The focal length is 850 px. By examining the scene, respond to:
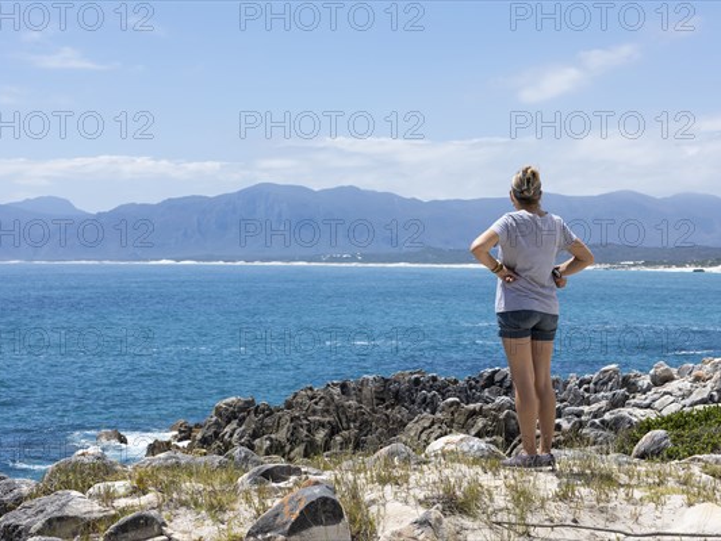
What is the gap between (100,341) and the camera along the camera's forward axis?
6317 cm

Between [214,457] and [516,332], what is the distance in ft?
17.0

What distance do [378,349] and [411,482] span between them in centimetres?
4779

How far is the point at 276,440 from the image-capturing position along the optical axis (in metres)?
20.5

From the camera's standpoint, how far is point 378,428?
2206cm

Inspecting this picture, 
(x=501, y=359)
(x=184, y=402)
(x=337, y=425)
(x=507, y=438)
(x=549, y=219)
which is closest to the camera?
(x=549, y=219)

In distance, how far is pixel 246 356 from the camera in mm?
53446

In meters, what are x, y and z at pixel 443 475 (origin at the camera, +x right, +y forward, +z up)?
(0.81, 8.35, -2.02)

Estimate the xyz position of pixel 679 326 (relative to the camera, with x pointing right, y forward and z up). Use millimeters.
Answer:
(27933, 73877, -4915)

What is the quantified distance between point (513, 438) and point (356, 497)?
11743mm

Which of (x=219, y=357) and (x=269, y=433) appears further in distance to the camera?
(x=219, y=357)

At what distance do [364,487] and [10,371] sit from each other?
4292 centimetres

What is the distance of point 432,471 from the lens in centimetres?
864

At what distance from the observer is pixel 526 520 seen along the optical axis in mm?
6935

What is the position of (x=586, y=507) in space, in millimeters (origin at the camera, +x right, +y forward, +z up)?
(1938, 7255, -2037)

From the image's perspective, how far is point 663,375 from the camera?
28.1 m

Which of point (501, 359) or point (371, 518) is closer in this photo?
point (371, 518)

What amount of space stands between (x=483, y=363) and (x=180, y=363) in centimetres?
1774

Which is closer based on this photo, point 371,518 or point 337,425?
point 371,518

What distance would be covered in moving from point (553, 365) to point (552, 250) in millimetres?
37703

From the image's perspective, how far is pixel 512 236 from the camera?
811cm

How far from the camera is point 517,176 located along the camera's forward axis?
821 centimetres

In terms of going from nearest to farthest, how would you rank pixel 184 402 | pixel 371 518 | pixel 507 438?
pixel 371 518 → pixel 507 438 → pixel 184 402
